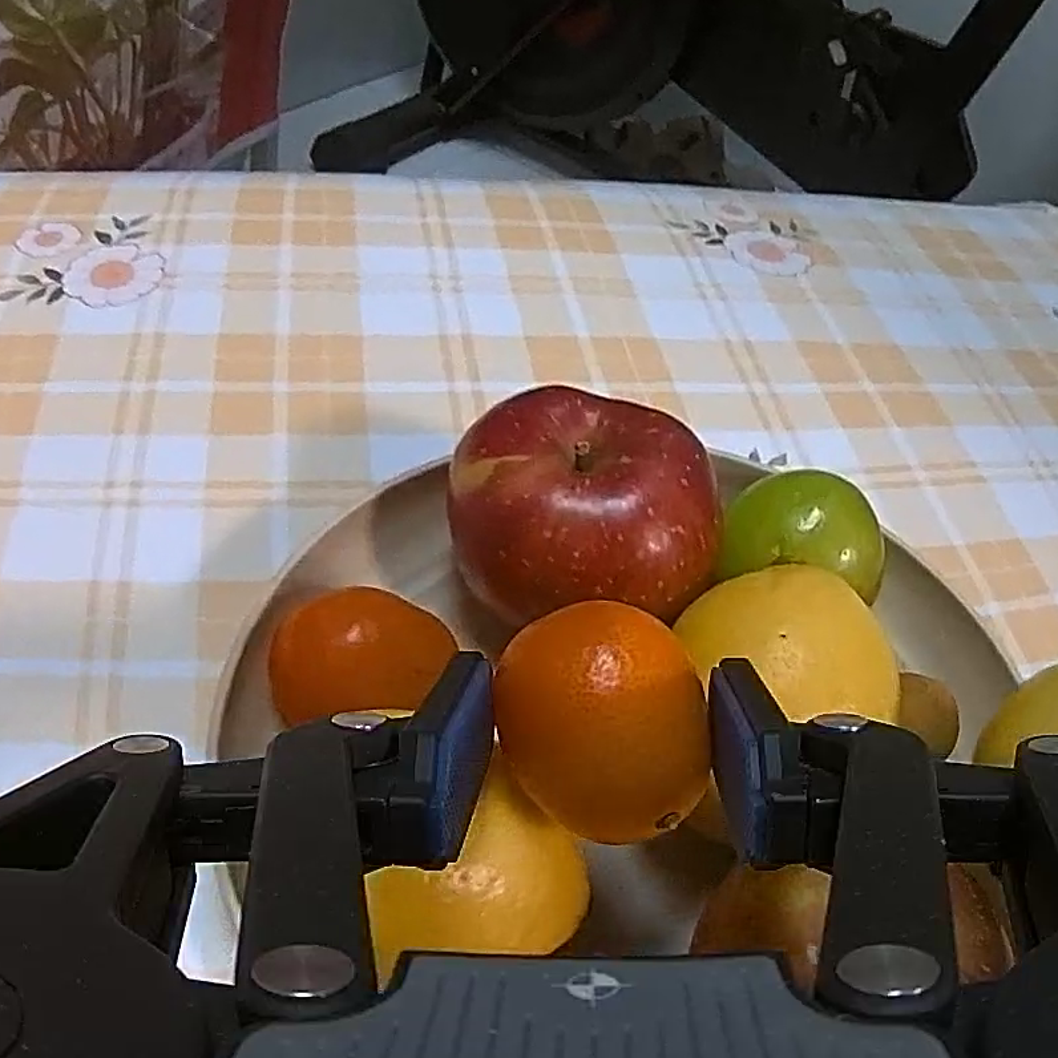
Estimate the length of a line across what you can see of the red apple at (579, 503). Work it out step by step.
True size ≈ 6.0 cm
Edge pixels: (448, 507), (718, 500)
Size in pixels = √((718 - 448)² + (507 - 500)²) = 270 px
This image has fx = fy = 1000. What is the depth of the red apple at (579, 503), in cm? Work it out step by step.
Depth = focal length × true size / size in pixels = 1000 × 6.0 / 270 = 22.2 cm
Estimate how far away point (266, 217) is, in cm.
36.8
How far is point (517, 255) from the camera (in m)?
0.379
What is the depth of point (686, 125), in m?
1.381
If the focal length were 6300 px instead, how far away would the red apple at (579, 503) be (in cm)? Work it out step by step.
Depth = focal length × true size / size in pixels = 6300 × 6.0 / 270 = 140.0 cm
